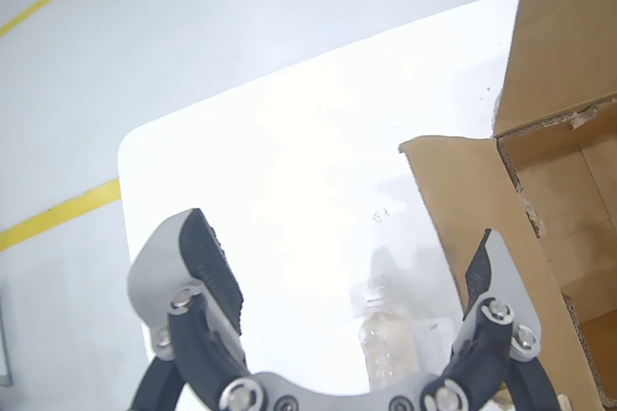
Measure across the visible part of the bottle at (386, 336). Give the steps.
True size ≈ 7.1 cm
Endpoints: (360, 342), (411, 331)
Apparent size = sqrt((411 - 360)^2 + (342 - 331)^2) = 52 px
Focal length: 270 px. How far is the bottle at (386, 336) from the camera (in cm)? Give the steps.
Depth = focal length * true size / apparent size = 270 * 7.1 / 52 = 36.9 cm
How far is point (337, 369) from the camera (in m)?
0.37
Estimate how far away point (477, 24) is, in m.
0.41
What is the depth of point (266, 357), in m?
0.38
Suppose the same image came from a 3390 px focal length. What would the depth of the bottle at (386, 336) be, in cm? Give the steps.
Depth = focal length * true size / apparent size = 3390 * 7.1 / 52 = 462.9 cm
